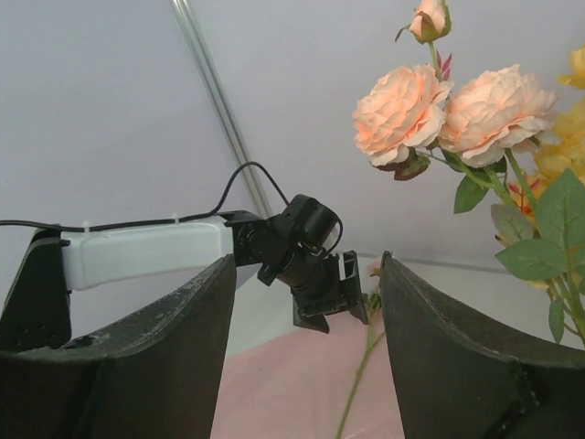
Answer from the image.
**Question:** How far does the spot at pixel (53,94) lie from the point of view of this shot in centimetres? A rough figure will do. Leave out the unit.
**Answer:** 74

**Question:** Range to the spot at pixel (189,312) in centimetres? A rough figure will do. Leave out the unit.
**Answer:** 9

**Question:** which is nearer, the spot at pixel (462,326) or the spot at pixel (518,104)
**Answer:** spot at pixel (462,326)

**Question:** Distance of the spot at pixel (468,246) from the lens in centimetres? A rough figure will do. Leave out the unit.
**Answer:** 78

**Question:** So how far is the spot at pixel (483,135) from the spot at pixel (189,312) in centimetres? A rough figure will do. Leave out the unit.
**Answer:** 22

**Question:** Measure how far the spot at pixel (518,104) and the spot at pixel (573,177) are from each other. Use centimetres. A rough figure will do. Leave out the unit.
**Answer:** 6

